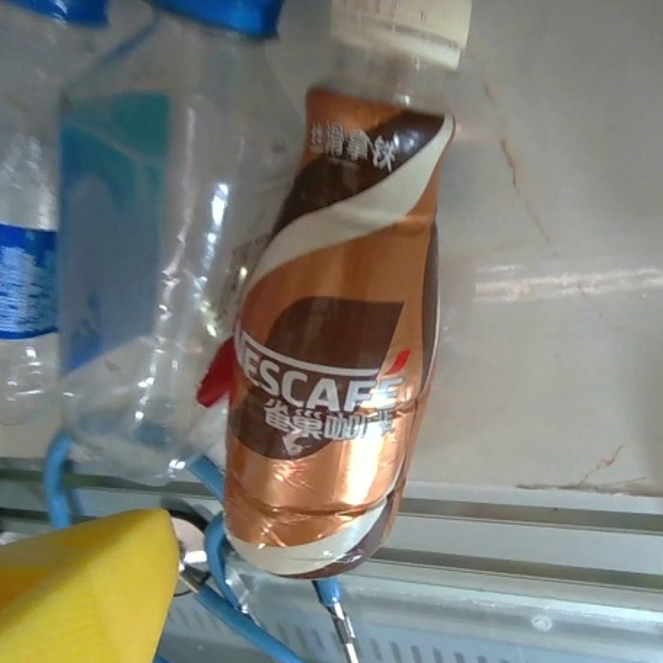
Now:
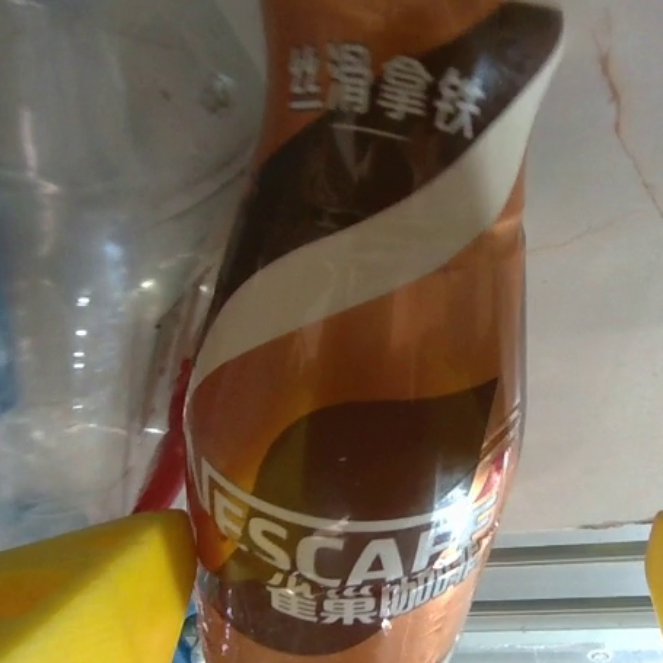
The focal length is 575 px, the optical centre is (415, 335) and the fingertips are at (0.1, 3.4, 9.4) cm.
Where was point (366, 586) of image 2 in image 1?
[317, 412]
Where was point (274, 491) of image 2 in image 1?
[275, 342]
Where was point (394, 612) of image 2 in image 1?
[332, 436]
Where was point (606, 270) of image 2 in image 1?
[516, 274]
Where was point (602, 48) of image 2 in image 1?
[501, 137]
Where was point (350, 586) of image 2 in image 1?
[308, 409]
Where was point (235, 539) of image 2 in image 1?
[252, 378]
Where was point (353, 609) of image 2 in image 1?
[309, 426]
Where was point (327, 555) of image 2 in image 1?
[297, 384]
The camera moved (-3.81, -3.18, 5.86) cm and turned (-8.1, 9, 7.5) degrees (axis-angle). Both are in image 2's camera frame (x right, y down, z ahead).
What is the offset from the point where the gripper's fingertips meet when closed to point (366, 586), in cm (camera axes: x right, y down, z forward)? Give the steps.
In image 1: (317, 412)
Lens distortion: small
Corrected for the turn = (317, 412) rotated by (8.1, -9, -7.5) degrees = (228, 350)
Parallax in y = 350 − 586 = -236 px
Pixels from centre = 350 − 335 = 15 px
Depth = (focal length × move down − pixels from centre × move ahead) / parallax = (575 × (-3.18) − 15 × 5.86) / (-236) = (-1828.5 − 87.9) / (-236) = -1916.4 / (-236) = 8.1 cm
Right of the camera = (x − centre x) × depth / focal length = (366 − 415) × 8.1 / 575 = -0.7 cm
Down from the camera = (y − centre y) × depth / focal length = (586 − 335) × 8.1 / 575 = 3.5 cm
From the fingertips = (right, down, depth) − fingertips = (-0.7, 3.5, 8.1) − (0.1, 3.4, 9.4) = (-0.8, 0.1, -1.3) cm
Would closing now pinch that exact spot? yes
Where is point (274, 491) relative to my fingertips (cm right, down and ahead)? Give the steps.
In image 1: (275, 342)
Lens distortion: small
Corrected for the turn = (275, 342) rotated by (8.1, -9, -7.5) degrees = (170, 284)
Parallax in y = 284 − 491 = -207 px
Pixels from centre = 284 − 335 = -51 px
Depth = (focal length × move down − pixels from centre × move ahead) / parallax = (575 × (-3.18) − (-51) × 5.86) / (-207) = (-1828.5 − (-298.86)) / (-207) = -1529.64 / (-207) = 7.4 cm
Right of the camera = (x − centre x) × depth / focal length = (274 − 415) × 7.4 / 575 = -1.8 cm
Down from the camera = (y − centre y) × depth / focal length = (491 − 335) × 7.4 / 575 = 2.0 cm
From the fingertips = (right, down, depth) − fingertips = (-1.8, 2.0, 7.4) − (0.1, 3.4, 9.4) = (-1.9, -1.4, -2.0) cm
Would closing now pinch that exact spot? no
